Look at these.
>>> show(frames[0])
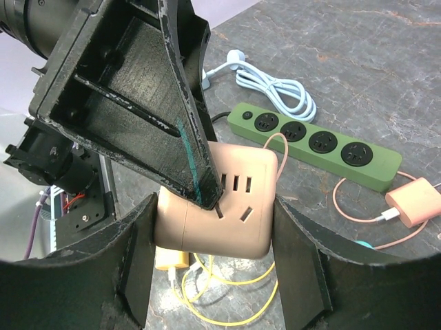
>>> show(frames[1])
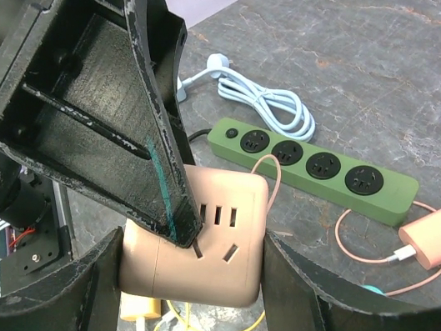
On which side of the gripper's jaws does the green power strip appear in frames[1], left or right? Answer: Right
